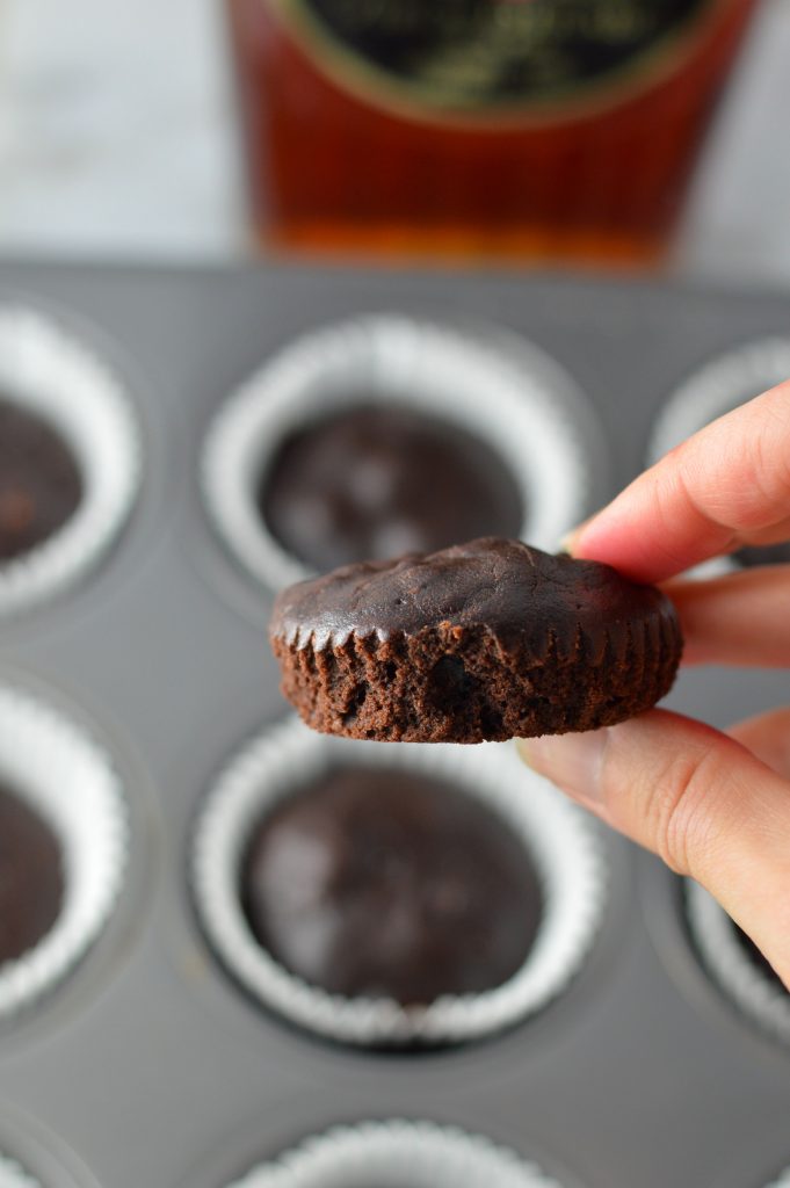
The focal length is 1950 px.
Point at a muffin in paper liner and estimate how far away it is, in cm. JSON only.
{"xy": [475, 776], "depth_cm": 35.6}
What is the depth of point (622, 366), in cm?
39.2
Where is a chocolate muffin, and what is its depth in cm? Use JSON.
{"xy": [473, 645], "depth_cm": 24.4}
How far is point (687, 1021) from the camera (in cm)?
33.0
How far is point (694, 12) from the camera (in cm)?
36.2
